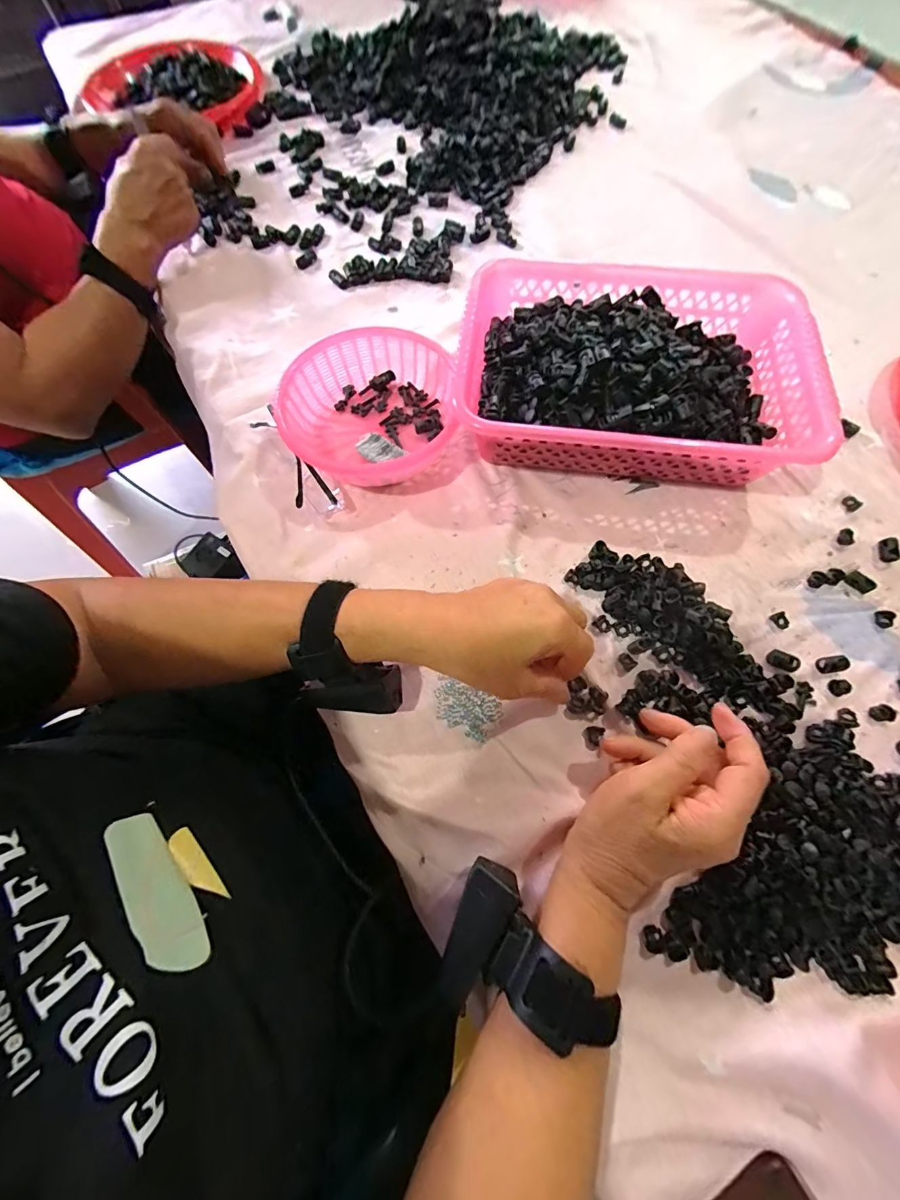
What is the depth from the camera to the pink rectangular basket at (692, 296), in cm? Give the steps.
Edge pixels: (455, 370), (838, 399)
True size parallel to the image plane ≈ 36.4 cm
Apparent size = sqrt((838 - 455)^2 + (399 - 370)^2) = 384 px
Focal length ≈ 430 px
Depth = focal length * true size / apparent size = 430 * 36.4 / 384 = 40.8 cm
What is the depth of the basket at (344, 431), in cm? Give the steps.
Edge pixels: (273, 407), (456, 407)
True size parallel to the image plane ≈ 17.5 cm
Apparent size = 456 - 273 = 183 px
Depth = focal length * true size / apparent size = 430 * 17.5 / 183 = 41.1 cm
